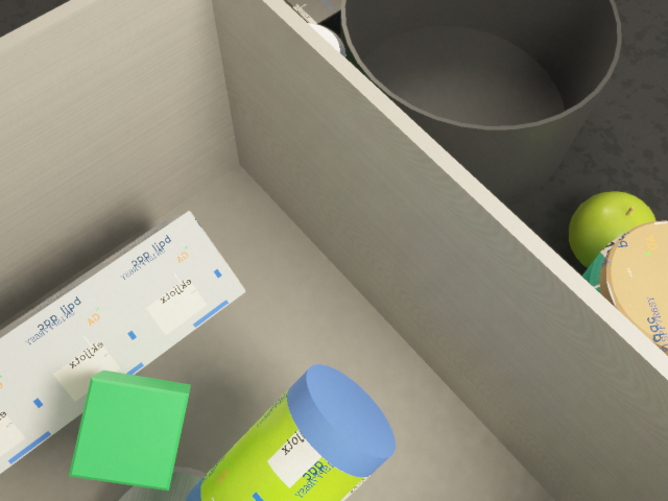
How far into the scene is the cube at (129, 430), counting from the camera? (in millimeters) Around 386mm
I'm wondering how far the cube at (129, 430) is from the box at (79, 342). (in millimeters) Around 71mm
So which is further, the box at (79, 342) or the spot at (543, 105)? The spot at (543, 105)
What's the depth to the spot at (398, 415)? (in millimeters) Around 511mm
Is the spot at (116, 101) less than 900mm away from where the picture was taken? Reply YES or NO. YES
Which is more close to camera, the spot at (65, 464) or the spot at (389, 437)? The spot at (389, 437)
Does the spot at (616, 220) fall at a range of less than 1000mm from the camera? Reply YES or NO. YES
